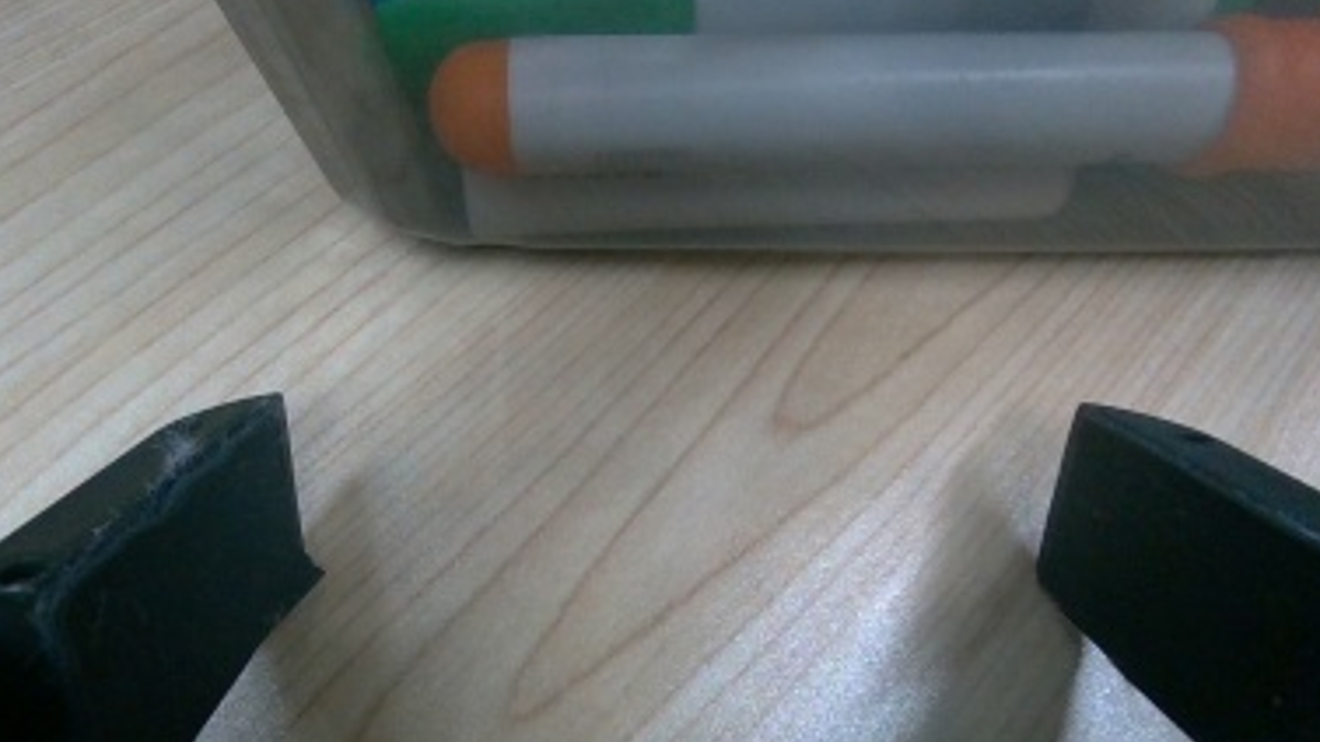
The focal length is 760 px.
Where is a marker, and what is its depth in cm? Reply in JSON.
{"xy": [1202, 103], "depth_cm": 8.7}
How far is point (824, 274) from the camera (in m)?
0.116
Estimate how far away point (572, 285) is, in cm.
11.4
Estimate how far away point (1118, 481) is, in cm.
7.5
